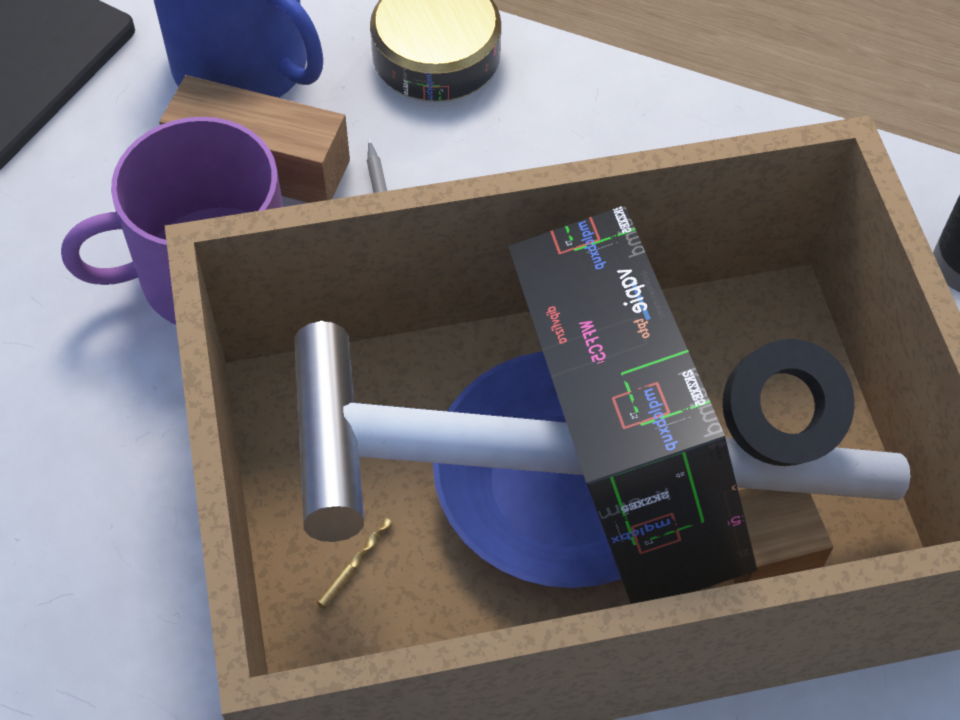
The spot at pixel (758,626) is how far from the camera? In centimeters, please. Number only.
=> 65.9
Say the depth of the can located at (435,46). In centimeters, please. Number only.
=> 92.7
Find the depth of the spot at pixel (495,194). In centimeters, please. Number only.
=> 75.8
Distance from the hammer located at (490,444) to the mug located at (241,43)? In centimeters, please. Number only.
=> 34.8
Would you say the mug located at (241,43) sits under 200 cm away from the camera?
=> Yes.
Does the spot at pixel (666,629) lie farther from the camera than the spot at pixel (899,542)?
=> No.
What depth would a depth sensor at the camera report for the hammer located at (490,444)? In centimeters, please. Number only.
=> 68.5
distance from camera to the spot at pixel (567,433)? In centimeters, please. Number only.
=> 69.8
